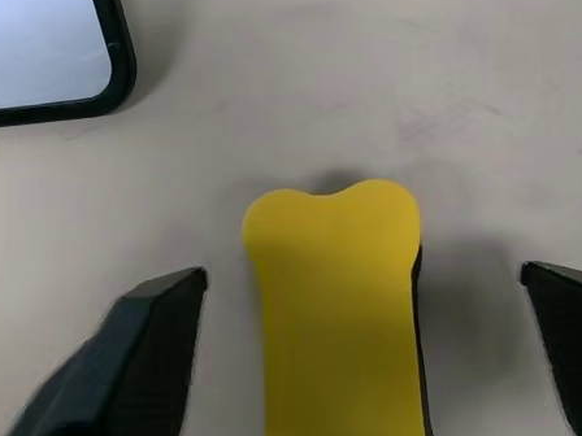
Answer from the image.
**Question:** Along the viewing direction, how far away is the spot at (231, 56)? Roughly is fine. Write numbers in words.
**Answer:** twelve centimetres

**Question:** Report the depth value at the spot at (192, 192). Roughly is fine. Write numbers in words.
**Answer:** twelve centimetres

**Question:** what depth is the spot at (269, 248) at
Roughly is fine. Write numbers in words.
**Answer:** ten centimetres

**Question:** Is the small oblong yellow eraser @ (342, 363) in front of the spot at (278, 39), as seen from the camera? Reply YES or NO.
**Answer:** YES

**Question:** Tell me: the spot at (156, 314) or the spot at (272, 256), which is nearer the camera?
**Answer:** the spot at (156, 314)

**Question:** Depth of the spot at (477, 127) from the viewer? Roughly is fine. Write numbers in words.
**Answer:** twelve centimetres

